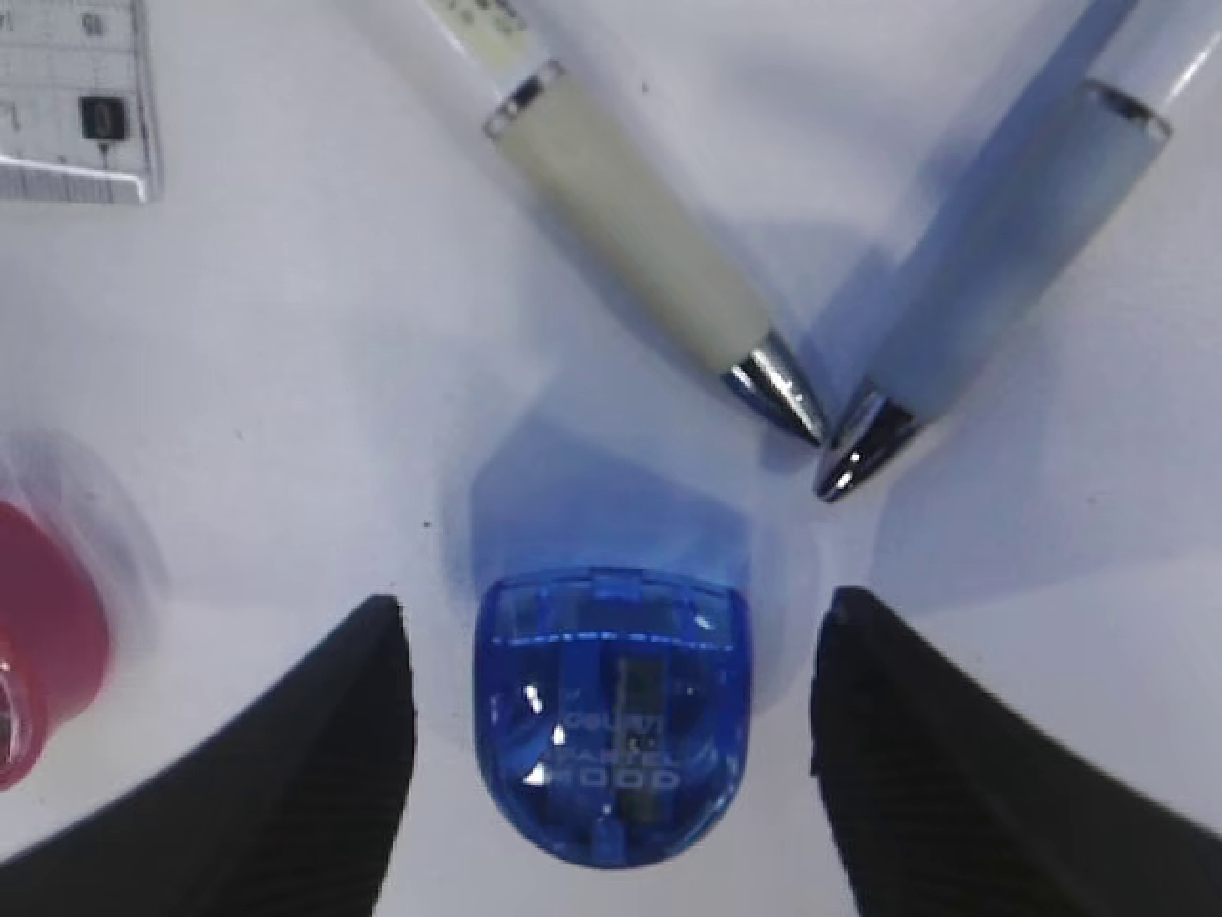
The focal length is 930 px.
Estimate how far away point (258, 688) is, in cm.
14.6
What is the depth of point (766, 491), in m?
0.128
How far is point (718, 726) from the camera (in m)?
0.122
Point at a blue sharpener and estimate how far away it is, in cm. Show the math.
Position in the image: (608, 717)
Edges: (612, 568), (612, 868)
Span in pixels = 868 - 568 = 300 px
Physical span ≈ 4.1 cm
Distance from the camera = focal length · physical span / span in pixels = 930 · 4.1 / 300 = 12.7 cm
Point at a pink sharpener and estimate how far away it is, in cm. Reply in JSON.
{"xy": [39, 640], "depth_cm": 12.7}
